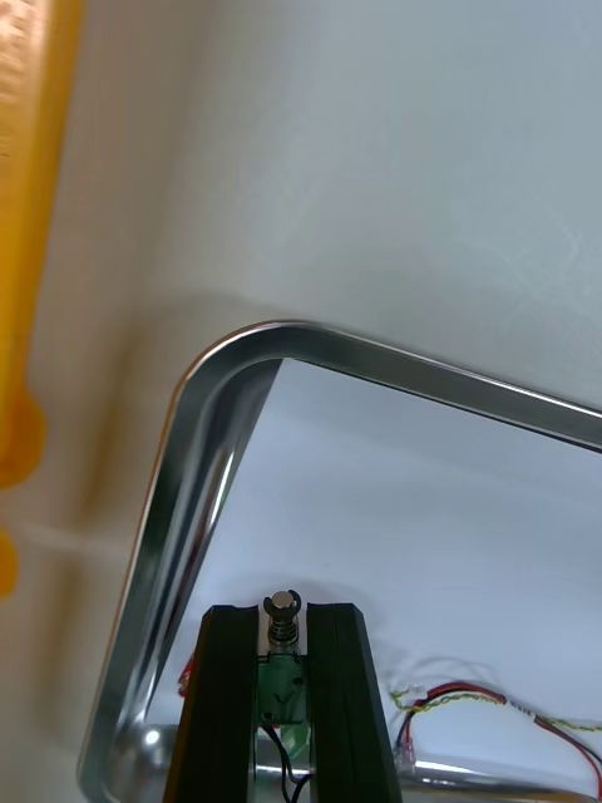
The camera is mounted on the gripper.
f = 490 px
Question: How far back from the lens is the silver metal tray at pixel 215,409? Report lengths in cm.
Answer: 16.6

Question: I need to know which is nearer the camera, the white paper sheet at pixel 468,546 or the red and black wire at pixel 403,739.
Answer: white paper sheet

